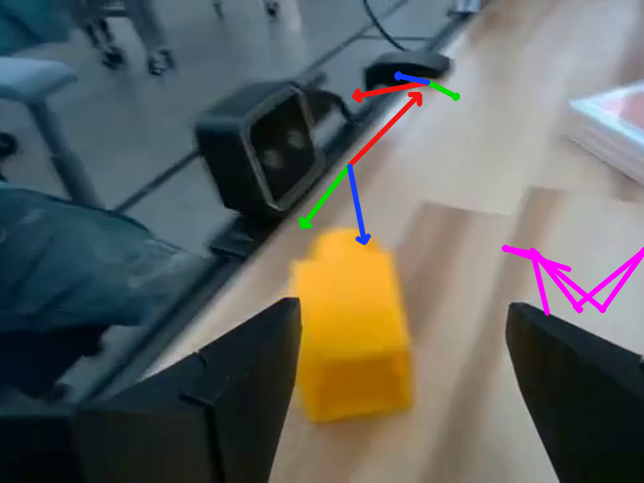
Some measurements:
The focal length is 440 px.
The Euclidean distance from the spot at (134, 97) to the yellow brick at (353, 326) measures 2878 mm.
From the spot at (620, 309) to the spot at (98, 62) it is 3684 mm.
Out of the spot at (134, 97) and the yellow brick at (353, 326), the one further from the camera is the spot at (134, 97).
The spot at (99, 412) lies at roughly 40 mm from the camera.
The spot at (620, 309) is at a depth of 136 mm.
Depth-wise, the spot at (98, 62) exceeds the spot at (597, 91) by 2936 mm.
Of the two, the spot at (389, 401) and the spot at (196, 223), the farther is the spot at (196, 223).
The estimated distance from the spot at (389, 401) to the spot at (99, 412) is 97 mm.
